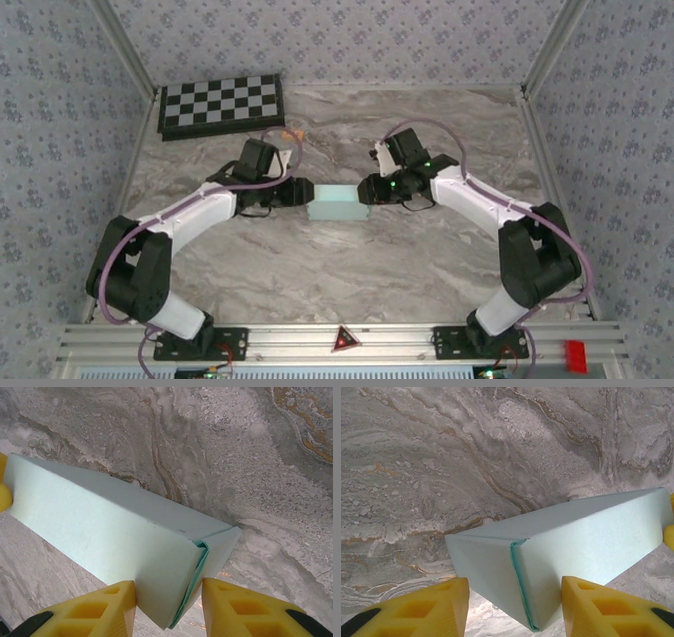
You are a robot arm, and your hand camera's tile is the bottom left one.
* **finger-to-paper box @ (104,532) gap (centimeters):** 4.2
